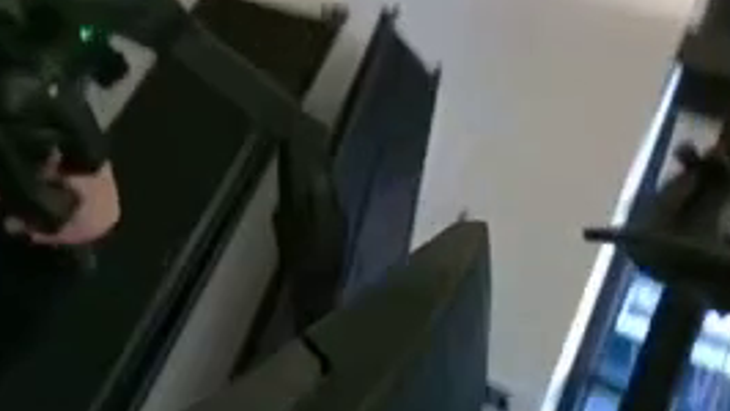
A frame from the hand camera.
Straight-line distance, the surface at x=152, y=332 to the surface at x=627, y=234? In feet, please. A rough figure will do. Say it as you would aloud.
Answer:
nine feet
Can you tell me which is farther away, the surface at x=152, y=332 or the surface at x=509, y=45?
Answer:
the surface at x=509, y=45
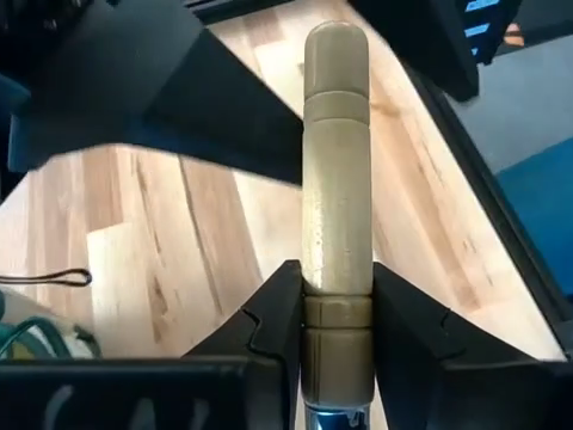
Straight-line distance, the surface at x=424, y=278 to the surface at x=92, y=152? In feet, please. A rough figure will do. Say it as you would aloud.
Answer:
one foot
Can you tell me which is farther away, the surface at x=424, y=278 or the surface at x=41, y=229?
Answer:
the surface at x=41, y=229
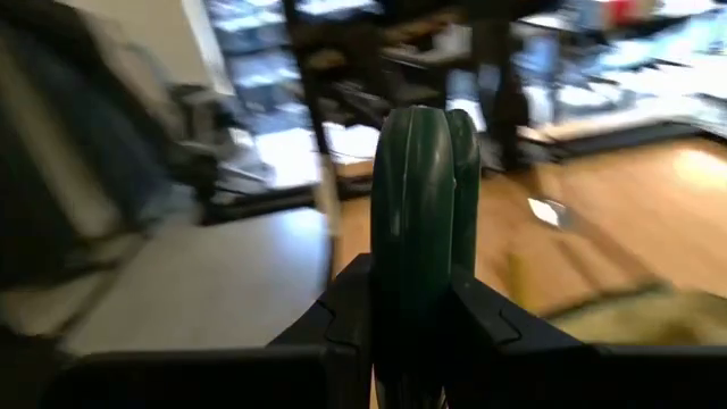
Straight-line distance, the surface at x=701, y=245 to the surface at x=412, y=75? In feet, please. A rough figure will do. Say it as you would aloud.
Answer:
three feet
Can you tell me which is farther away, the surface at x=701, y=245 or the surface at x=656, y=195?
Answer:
the surface at x=656, y=195
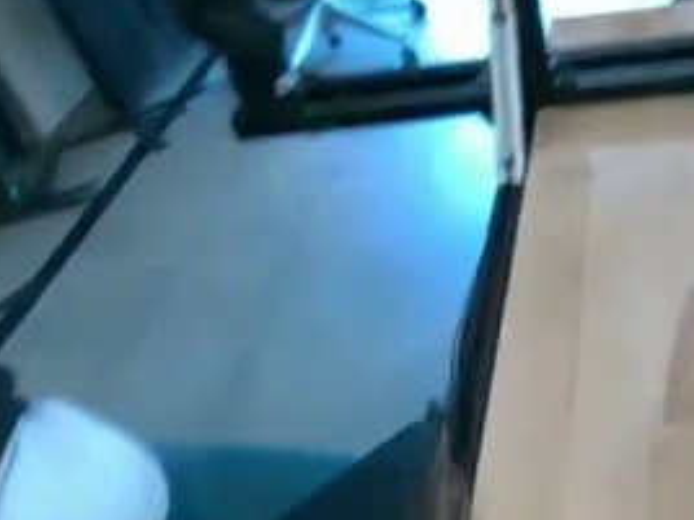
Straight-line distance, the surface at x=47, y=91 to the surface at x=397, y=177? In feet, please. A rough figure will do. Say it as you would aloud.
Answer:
four feet
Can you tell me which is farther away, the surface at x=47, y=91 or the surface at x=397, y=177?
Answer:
the surface at x=47, y=91
